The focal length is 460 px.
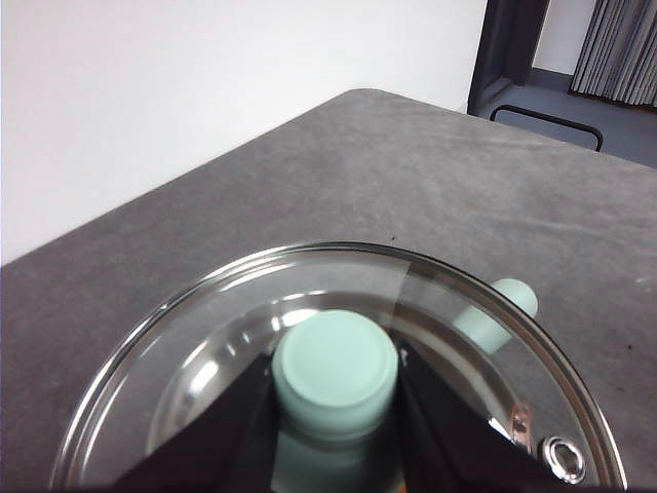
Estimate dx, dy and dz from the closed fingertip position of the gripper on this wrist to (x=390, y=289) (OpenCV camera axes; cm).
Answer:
(2.0, -1.3, 5.7)

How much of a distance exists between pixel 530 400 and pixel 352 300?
70mm

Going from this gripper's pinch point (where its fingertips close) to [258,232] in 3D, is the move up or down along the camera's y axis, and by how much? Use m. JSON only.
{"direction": "up", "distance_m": 0.046}

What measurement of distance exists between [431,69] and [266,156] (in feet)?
2.07

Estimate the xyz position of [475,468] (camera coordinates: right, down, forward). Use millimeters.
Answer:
(21, 33, 69)

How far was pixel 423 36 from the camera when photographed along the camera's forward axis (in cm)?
101.6

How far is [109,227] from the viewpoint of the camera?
0.52 m

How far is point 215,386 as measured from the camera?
162mm

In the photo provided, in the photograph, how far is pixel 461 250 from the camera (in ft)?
1.68

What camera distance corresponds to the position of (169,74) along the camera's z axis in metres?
0.55

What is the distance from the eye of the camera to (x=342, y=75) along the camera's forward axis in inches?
32.53

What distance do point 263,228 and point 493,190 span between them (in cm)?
30.3

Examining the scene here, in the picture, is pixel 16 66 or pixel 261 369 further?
pixel 16 66

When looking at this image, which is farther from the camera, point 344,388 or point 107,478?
point 107,478

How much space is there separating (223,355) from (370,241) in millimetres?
363

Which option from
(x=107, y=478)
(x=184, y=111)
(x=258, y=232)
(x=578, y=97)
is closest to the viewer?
(x=107, y=478)

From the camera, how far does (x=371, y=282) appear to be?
18.3 cm

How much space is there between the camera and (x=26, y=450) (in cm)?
32.5

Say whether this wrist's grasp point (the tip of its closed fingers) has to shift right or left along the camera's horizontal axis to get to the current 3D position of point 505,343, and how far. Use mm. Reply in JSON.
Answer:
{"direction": "right", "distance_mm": 57}

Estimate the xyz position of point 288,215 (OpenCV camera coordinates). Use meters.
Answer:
(-0.056, -0.038, 0.551)

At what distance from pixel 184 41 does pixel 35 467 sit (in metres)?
0.45

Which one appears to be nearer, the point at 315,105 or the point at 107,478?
the point at 107,478

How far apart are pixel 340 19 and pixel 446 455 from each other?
2.617 ft

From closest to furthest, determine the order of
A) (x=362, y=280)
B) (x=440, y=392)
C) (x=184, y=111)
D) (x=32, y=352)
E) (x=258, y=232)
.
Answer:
(x=440, y=392) < (x=362, y=280) < (x=32, y=352) < (x=258, y=232) < (x=184, y=111)

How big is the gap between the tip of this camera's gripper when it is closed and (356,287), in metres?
0.06

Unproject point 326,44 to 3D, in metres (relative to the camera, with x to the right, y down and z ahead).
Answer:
(-0.015, -0.329, 0.760)

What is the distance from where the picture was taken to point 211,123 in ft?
2.05
